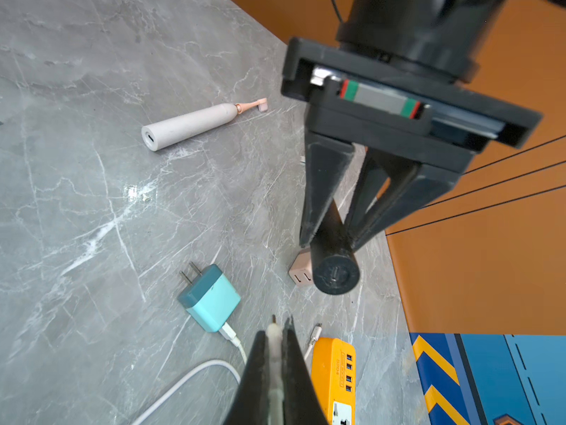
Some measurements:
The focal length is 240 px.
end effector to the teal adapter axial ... 10 cm
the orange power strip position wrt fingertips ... Right: 7 cm, down: 20 cm, forward: 12 cm
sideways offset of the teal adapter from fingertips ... Left: 6 cm
